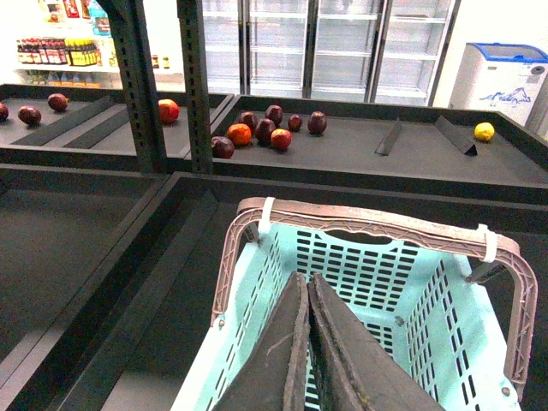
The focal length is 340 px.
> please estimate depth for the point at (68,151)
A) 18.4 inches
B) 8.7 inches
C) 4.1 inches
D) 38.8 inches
D)
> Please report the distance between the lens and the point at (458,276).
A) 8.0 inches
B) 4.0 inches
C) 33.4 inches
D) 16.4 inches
D)
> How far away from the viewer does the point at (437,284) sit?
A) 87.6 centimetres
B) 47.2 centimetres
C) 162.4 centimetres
B)
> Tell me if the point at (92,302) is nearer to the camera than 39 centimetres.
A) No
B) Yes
A)
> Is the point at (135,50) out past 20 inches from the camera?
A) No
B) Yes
B)
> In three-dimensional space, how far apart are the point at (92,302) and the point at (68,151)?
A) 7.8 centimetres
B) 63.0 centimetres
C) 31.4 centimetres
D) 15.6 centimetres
B)
